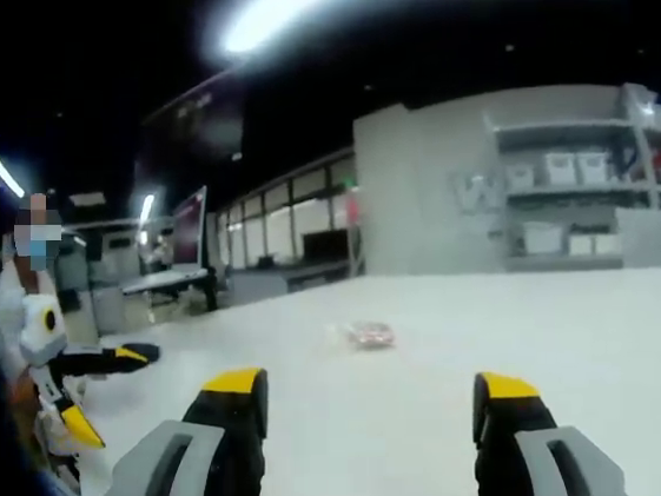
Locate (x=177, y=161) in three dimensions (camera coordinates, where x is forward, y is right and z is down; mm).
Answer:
(673, -509, -282)

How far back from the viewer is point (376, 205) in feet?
9.45

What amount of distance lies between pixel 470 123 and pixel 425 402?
2.94m

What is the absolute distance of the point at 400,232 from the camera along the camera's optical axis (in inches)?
107.02

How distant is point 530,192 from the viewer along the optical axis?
1.47 m

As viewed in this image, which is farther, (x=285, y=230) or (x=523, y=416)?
(x=285, y=230)

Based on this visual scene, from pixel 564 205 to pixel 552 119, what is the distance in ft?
3.21

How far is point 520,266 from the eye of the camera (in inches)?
64.82

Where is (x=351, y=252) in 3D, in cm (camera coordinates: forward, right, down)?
(293.3, 24.9, 5.6)

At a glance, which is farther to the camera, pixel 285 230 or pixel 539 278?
pixel 285 230

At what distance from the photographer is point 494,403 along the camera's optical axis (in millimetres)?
64

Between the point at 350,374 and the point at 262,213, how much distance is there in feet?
17.06

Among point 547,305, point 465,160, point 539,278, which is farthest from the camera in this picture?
point 465,160

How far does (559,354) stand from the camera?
197 mm

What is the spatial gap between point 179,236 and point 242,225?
504.5 centimetres

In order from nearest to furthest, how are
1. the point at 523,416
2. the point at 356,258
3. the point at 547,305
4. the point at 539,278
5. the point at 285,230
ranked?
the point at 523,416
the point at 547,305
the point at 539,278
the point at 356,258
the point at 285,230

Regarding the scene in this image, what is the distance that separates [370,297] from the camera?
0.77 meters

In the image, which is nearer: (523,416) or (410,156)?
(523,416)

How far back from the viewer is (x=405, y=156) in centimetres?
264.5

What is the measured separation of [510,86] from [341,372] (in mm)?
3161

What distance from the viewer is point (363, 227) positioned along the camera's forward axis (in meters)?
2.99

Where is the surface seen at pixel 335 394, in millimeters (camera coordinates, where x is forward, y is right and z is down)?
(244, 1, 161)

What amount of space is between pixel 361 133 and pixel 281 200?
2.40 metres
